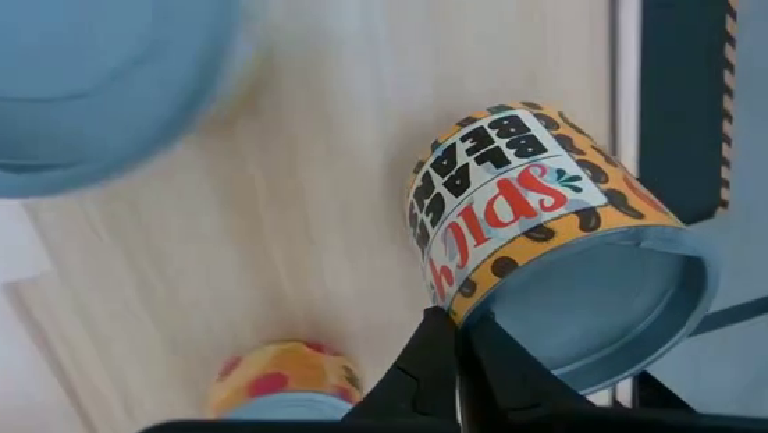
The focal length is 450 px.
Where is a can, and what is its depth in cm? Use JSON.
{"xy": [558, 252], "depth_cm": 8.6}
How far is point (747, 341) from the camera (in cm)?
157.0
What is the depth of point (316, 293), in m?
0.167
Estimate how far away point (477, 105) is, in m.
0.156
